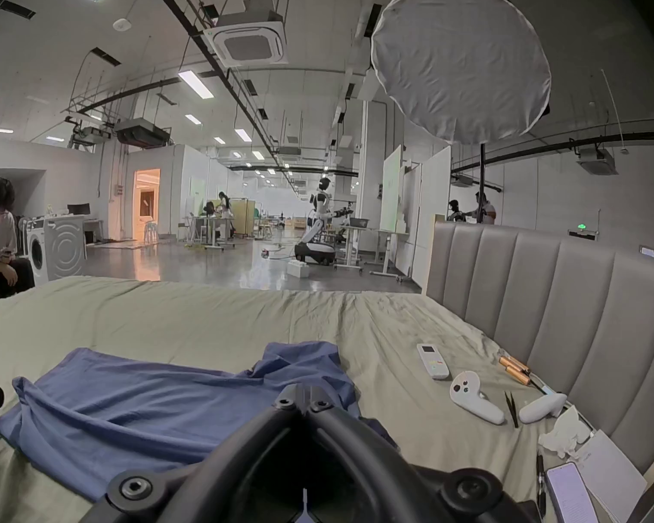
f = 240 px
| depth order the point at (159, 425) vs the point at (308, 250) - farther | the point at (308, 250) |
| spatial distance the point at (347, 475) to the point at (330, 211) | 426.8 centimeters |
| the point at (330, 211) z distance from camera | 421.9 centimeters |
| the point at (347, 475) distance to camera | 5.5 centimeters |
